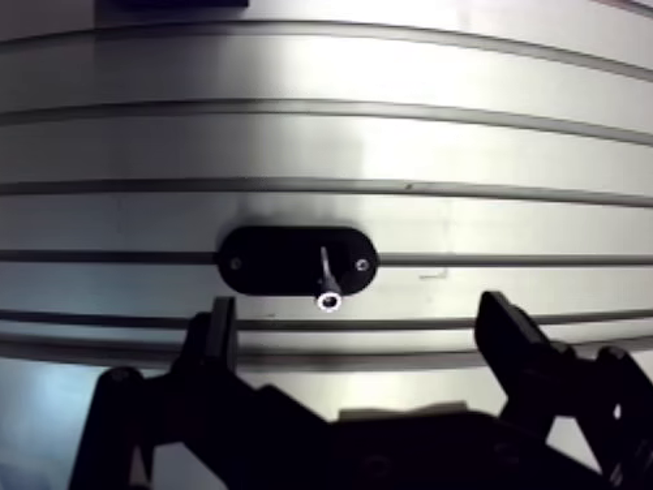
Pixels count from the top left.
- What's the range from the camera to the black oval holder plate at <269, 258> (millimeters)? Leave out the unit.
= 317
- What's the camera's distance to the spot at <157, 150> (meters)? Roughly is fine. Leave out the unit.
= 0.30
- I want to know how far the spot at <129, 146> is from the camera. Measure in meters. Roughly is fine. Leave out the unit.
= 0.30
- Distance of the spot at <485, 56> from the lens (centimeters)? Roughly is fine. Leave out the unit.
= 30
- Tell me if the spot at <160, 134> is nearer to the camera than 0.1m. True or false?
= False.
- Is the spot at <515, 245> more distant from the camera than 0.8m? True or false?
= False.
